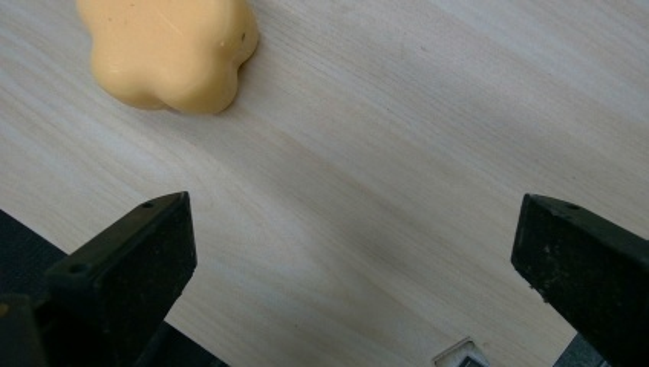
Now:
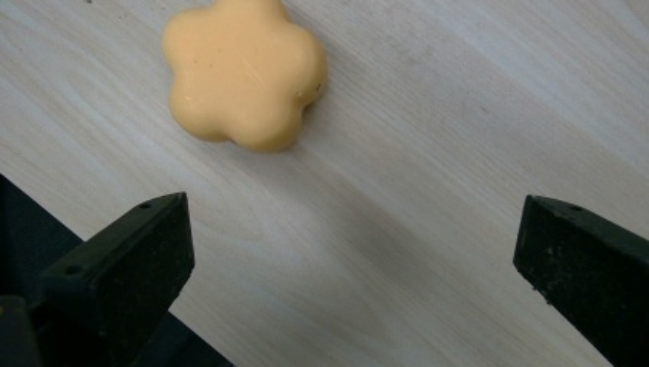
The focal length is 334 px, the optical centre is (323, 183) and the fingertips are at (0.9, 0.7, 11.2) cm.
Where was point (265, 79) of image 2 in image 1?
[182, 29]
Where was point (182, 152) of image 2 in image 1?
[126, 128]
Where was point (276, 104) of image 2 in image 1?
[196, 55]
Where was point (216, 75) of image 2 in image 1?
[133, 31]
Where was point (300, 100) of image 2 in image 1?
[225, 51]
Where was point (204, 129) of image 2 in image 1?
[128, 90]
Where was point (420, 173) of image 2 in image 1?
[366, 122]
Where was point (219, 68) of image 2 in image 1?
[134, 23]
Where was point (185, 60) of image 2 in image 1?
[100, 19]
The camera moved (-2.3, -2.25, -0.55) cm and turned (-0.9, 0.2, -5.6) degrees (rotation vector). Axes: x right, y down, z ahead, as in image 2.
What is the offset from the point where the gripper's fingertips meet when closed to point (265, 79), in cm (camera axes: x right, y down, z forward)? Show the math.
Match in image 1: (182, 29)
Lens distortion: small
Corrected for the turn = (182, 29) rotated by (0.9, -0.2, 5.6) degrees = (196, 9)
Parallax in y = 9 − 79 = -70 px
Pixels from centre = 9 − 183 = -174 px
Depth = (focal length × move down − pixels from centre × move ahead) ÷ parallax = (334 × (-2.25) − (-174) × (-0.55)) ÷ (-70) = (-751.5 − 95.7) ÷ (-70) = -847.2 ÷ (-70) = 12.1 cm
Right of the camera = (x − centre x) × depth ÷ focal length = (265 − 323) × 12.1 ÷ 334 = -2.1 cm
Down from the camera = (y − centre y) × depth ÷ focal length = (79 − 183) × 12.1 ÷ 334 = -3.8 cm
From the fingertips = (right, down, depth) − fingertips = (-2.1, -3.8, 12.1) − (0.9, 0.7, 11.2) = (-3.0, -4.5, 0.9) cm
Would the fingertips close on that exact spot? no
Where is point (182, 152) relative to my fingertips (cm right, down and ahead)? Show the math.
Match in image 1: (126, 128)
Lens distortion: small
Corrected for the turn = (126, 128) rotated by (0.9, -0.2, 5.6) degrees = (130, 103)
Parallax in x = 130 − 182 = -52 px
Pixels from centre = 130 − 323 = -193 px
Depth = (focal length × move right − pixels from centre × move ahead) ÷ parallax = (334 × (-2.3) − (-193) × (-0.55)) ÷ (-52) = (-768.2 − 106.15) ÷ (-52) = -874.35 ÷ (-52) = 16.8 cm
Right of the camera = (x − centre x) × depth ÷ focal length = (182 − 323) × 16.8 ÷ 334 = -7.1 cm
Down from the camera = (y − centre y) × depth ÷ focal length = (152 − 183) × 16.8 ÷ 334 = -1.6 cm
From the fingertips = (right, down, depth) − fingertips = (-7.1, -1.6, 16.8) − (0.9, 0.7, 11.2) = (-8.0, -2.3, 5.6) cm
Would the fingertips close on that exact spot? no
